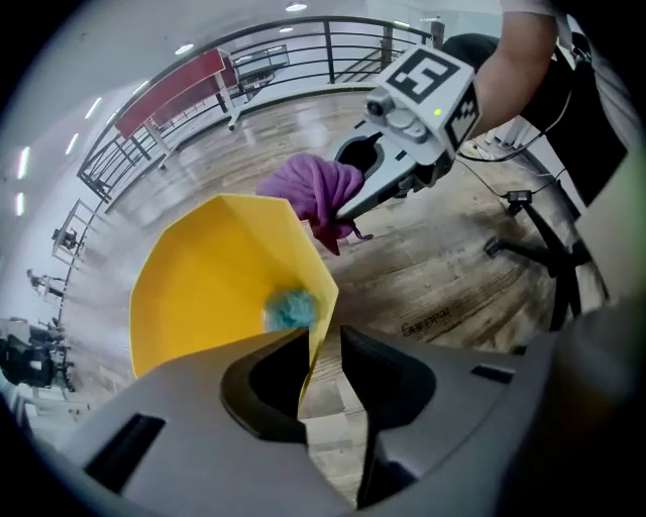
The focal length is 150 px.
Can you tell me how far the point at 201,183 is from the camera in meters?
0.69

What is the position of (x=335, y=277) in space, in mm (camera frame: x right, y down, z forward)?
(32, 58, 390)

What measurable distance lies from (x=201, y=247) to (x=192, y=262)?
2.2cm

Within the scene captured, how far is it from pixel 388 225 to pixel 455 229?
24.2cm

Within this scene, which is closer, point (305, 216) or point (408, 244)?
point (305, 216)

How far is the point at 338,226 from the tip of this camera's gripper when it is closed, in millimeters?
103

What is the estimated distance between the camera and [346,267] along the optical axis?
0.40 metres

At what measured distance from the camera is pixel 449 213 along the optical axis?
0.43m

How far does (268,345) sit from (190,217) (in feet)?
0.56

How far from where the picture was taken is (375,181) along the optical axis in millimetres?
134

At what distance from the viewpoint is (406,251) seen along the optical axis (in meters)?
0.40

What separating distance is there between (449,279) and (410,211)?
0.24 metres

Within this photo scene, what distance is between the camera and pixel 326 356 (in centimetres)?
31.0

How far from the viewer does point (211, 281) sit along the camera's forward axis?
0.535ft

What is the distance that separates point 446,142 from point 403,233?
36.3cm

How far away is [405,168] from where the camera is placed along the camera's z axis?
118 mm

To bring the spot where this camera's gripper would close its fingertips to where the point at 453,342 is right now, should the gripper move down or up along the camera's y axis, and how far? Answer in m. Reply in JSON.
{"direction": "down", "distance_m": 0.167}

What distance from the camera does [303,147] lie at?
698 millimetres

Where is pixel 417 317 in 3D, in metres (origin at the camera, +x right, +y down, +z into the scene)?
(0.229, 0.153, 0.321)

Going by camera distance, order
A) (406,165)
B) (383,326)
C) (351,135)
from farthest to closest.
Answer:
(383,326)
(351,135)
(406,165)

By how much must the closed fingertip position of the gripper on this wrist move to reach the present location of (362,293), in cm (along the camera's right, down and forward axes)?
(9.0, 4.2, 25.4)

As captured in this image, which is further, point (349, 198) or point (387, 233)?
point (387, 233)

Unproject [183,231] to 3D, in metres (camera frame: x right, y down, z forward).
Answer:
(-0.163, -0.027, 0.140)

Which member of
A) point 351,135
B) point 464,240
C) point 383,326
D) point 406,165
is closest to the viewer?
point 406,165

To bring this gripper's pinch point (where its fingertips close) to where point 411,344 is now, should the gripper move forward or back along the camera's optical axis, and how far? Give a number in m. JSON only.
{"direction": "back", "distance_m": 0.052}

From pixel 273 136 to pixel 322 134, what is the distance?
341 mm

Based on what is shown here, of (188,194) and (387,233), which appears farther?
(188,194)
